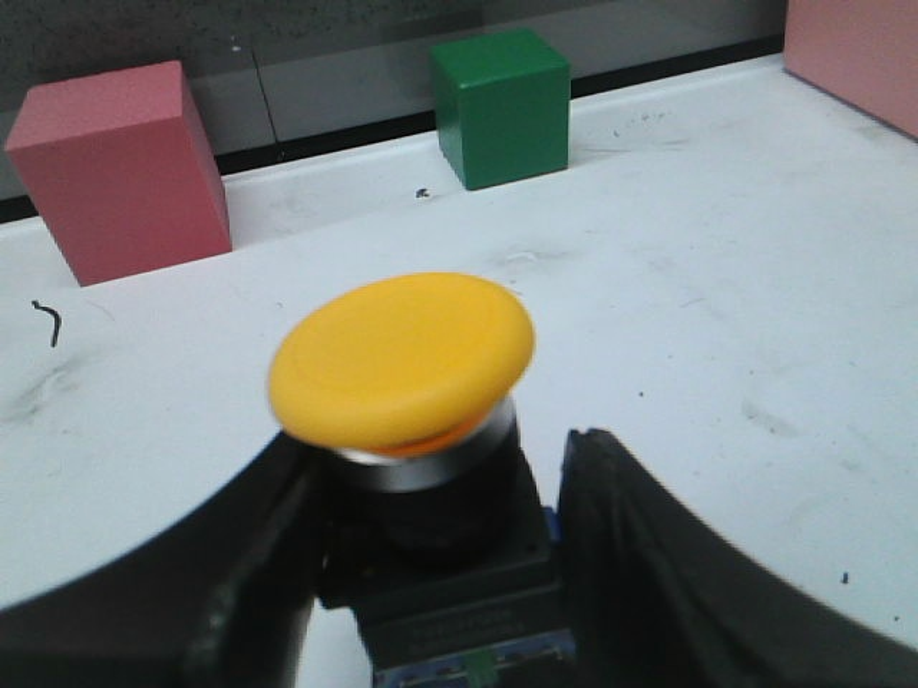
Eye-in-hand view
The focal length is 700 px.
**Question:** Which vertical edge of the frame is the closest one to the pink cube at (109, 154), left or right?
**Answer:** left

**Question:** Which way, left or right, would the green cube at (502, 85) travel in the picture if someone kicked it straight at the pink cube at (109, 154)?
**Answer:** left

